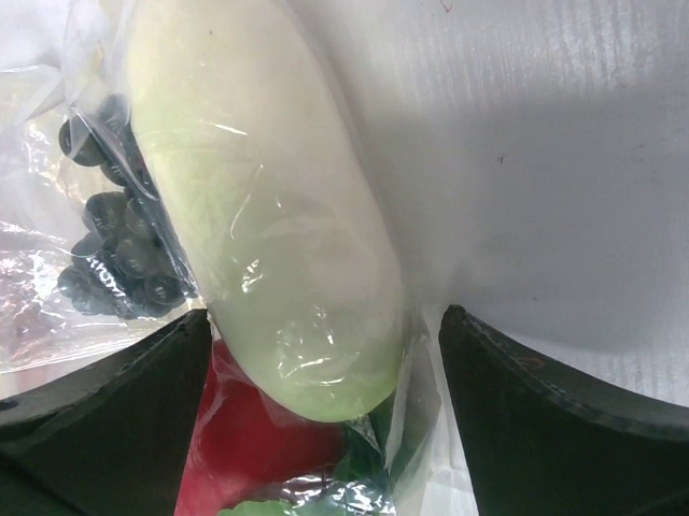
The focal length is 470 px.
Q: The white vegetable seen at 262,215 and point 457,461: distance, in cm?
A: 11
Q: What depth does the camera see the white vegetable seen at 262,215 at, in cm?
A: 13
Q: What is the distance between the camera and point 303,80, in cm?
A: 12
